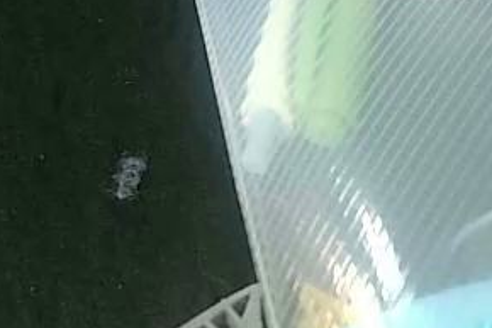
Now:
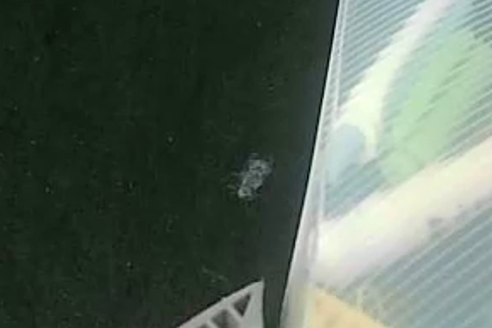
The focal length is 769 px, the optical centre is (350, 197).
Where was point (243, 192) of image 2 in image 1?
[123, 194]
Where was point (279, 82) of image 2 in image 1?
[135, 74]
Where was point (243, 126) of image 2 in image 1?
[110, 127]
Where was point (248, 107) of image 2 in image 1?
[111, 107]
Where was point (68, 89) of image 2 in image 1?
out of view
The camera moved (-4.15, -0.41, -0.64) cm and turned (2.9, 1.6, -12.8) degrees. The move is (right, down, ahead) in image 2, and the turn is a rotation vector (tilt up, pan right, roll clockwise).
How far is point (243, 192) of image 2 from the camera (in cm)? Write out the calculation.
Same point in image 1: (123, 194)
Lens distortion: small
Without the rotation = (123, 194) rotated by (-2.9, -1.6, 12.8) degrees = (102, 180)
Disparity in x = 102 - 243 = -141 px
Pixels from centre = 102 - 350 = -248 px
Depth = (focal length × move right - pixels from centre × move ahead) / disparity = (769 × (-4.15) - (-248) × (-0.64)) / (-141) = (-3191.35 - 158.72) / (-141) = -3350.07 / (-141) = 23.8 cm
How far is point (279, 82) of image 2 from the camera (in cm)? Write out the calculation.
Same point in image 1: (135, 74)
Lens distortion: small
Without the rotation = (135, 74) rotated by (-2.9, -1.6, 12.8) degrees = (142, 66)
Disparity in x = 142 - 279 = -137 px
Pixels from centre = 142 - 350 = -208 px
Depth = (focal length × move right - pixels from centre × move ahead) / disparity = (769 × (-4.15) - (-208) × (-0.64)) / (-137) = (-3191.35 - 133.12) / (-137) = -3324.47 / (-137) = 24.3 cm
